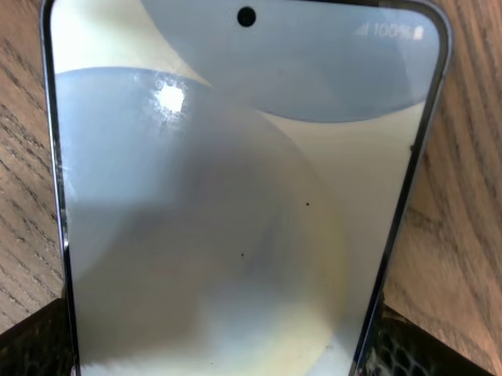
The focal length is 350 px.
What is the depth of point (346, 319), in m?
0.08
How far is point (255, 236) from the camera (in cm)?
7.7
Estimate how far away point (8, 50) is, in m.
0.07
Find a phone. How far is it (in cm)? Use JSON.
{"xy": [240, 108], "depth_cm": 6.7}
